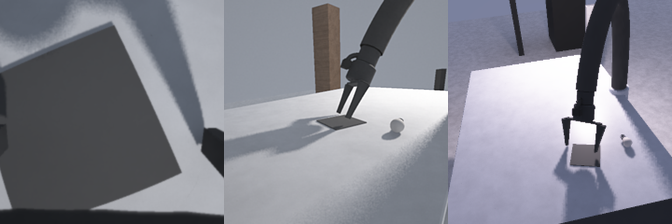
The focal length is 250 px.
**how much further is the spot at (13, 9) than the spot at (160, 122) from the cam**
27 millimeters

**Check whether the distance from the camera to the tile seen at (78, 127) is below 240 millimeters. True or false?**
True

**What distance is the spot at (66, 159) from the camera at?**
135 millimeters

**Find the distance between the spot at (160, 122) and the tile seen at (78, 127).**
46 millimeters

